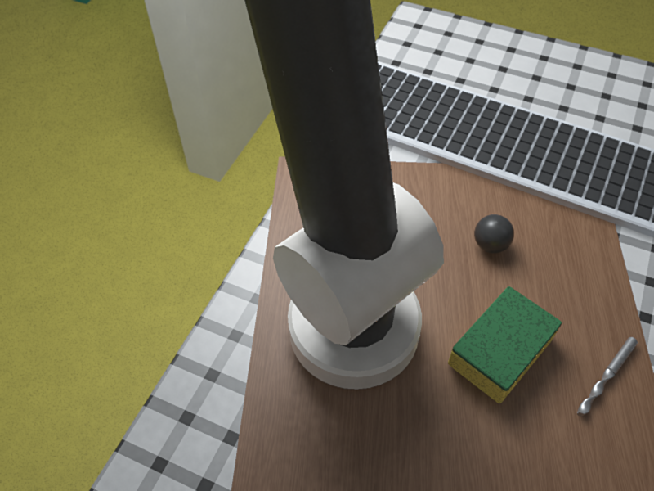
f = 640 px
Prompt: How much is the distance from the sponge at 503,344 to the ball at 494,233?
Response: The actual distance between the sponge at 503,344 and the ball at 494,233 is close to 0.13m.

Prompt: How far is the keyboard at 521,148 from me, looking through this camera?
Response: From the lens, the keyboard at 521,148 is about 0.78m away.

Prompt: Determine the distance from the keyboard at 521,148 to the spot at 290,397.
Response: The distance of the keyboard at 521,148 from the spot at 290,397 is about 0.42m.

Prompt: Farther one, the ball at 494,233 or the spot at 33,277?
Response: Of the two, the ball at 494,233 and the spot at 33,277, the farther is the spot at 33,277.

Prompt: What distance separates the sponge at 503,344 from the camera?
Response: The range from the camera to the sponge at 503,344 is 0.61m.

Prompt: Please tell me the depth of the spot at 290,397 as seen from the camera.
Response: The estimated depth of the spot at 290,397 from the camera is 0.61m.

